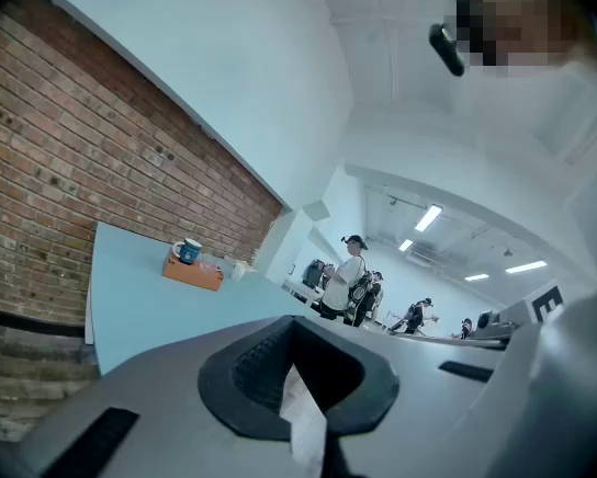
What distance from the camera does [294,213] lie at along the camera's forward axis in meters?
1.541

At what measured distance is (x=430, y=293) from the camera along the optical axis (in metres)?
4.445

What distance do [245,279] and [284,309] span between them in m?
0.340

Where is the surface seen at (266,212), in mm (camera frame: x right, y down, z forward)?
(-284, -238, 1436)

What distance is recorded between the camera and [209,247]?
107.2 cm

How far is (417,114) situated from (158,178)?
2.451 m

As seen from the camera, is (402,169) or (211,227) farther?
(402,169)

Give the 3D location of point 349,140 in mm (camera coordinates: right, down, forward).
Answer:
(562, -1062, 1619)

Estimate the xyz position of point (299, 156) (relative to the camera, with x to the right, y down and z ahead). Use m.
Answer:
(0.010, -0.681, 1.281)

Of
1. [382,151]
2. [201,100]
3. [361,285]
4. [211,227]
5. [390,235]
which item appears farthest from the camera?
[390,235]

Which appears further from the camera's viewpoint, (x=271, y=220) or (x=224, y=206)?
(x=271, y=220)

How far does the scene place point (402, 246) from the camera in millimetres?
4740

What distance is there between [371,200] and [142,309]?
13.605 ft

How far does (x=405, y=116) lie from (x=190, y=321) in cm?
245.6

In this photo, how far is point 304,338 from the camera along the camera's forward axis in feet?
0.305

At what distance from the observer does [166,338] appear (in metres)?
0.287

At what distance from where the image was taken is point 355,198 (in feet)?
10.087

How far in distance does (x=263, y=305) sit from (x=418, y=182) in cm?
155.1

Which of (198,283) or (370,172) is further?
(370,172)

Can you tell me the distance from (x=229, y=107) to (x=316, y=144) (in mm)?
922

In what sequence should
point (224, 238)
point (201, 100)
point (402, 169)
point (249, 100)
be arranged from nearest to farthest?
point (201, 100) → point (249, 100) → point (224, 238) → point (402, 169)

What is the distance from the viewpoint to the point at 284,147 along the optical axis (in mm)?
1115

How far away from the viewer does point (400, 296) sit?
15.658 feet
